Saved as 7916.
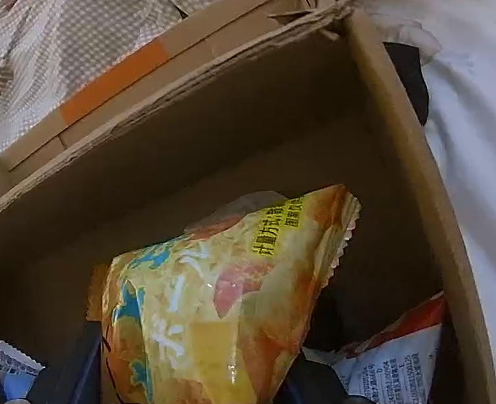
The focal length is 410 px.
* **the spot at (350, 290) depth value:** 7.1 inches.
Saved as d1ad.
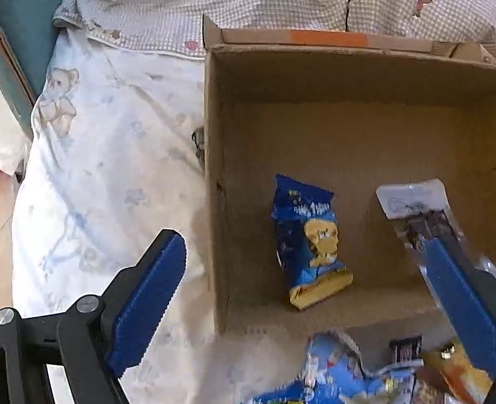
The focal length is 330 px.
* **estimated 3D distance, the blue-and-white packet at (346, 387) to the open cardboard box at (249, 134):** 8.7 inches.
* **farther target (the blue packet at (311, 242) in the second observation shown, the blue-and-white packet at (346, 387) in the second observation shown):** The blue packet.
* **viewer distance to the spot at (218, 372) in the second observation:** 9.6 inches.
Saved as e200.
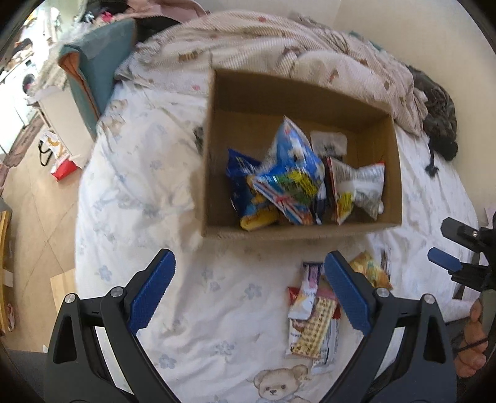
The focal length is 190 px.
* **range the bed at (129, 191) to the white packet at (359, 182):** 13.5 inches.
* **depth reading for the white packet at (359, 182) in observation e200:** 9.3 inches.
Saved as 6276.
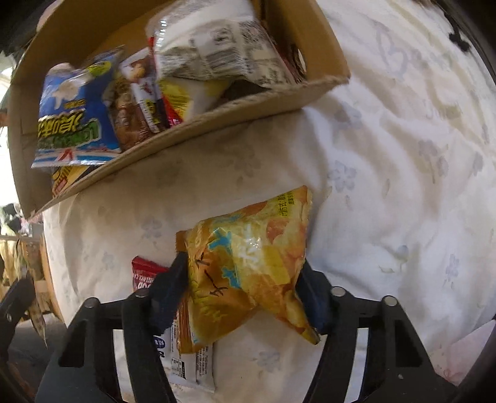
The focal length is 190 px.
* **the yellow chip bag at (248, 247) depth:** 3.2 inches.
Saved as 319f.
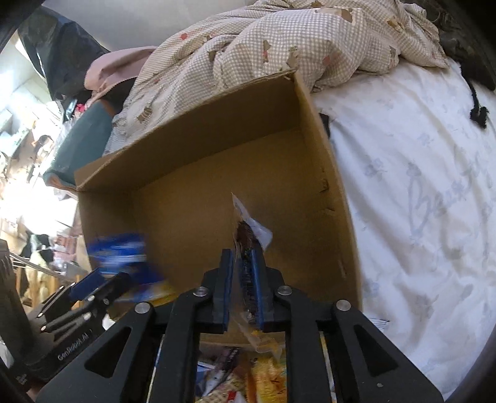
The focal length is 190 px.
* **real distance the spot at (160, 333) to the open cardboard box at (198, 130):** 6.0 inches.
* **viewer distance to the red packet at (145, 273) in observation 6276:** 5.4 inches.
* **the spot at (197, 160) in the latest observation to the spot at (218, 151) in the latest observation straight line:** 1.3 inches.
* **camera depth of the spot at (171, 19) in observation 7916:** 13.5 inches.
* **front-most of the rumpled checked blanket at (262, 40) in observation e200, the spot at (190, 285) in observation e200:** The spot at (190, 285) in observation e200.
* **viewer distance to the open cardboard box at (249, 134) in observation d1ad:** 11.6 inches.
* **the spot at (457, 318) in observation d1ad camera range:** 3.0 inches.
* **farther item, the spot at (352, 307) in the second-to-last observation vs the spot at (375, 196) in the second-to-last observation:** The spot at (375, 196) in the second-to-last observation.
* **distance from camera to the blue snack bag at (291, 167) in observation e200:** 7.8 inches.
